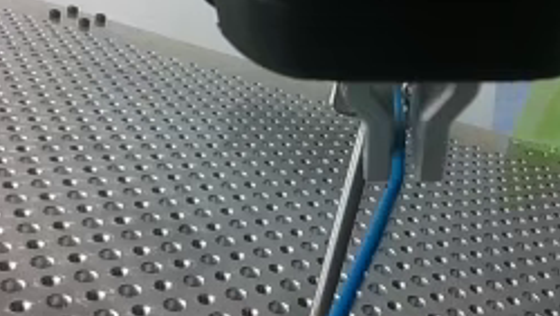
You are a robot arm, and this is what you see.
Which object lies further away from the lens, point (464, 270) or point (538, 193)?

point (538, 193)

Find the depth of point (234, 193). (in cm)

39.8 cm

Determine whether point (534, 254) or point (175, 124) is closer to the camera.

point (534, 254)

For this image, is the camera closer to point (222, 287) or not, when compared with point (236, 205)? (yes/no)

yes

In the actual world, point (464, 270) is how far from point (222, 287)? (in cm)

13.9 cm

